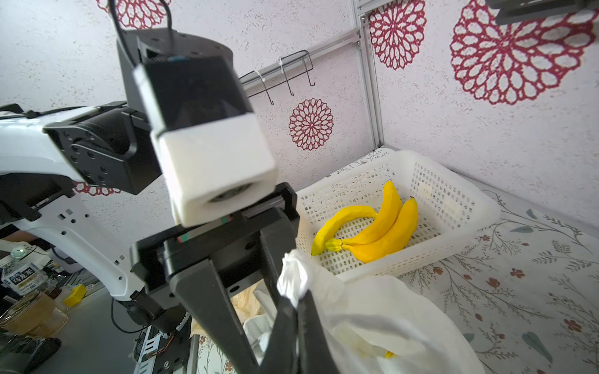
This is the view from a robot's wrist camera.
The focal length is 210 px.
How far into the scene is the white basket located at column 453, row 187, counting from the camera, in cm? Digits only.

40

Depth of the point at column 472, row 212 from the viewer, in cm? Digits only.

36

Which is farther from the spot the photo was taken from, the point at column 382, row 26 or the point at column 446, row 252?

point at column 382, row 26

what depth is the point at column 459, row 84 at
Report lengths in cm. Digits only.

48

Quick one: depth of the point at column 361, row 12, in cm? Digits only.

62

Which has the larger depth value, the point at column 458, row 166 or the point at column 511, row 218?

point at column 458, row 166

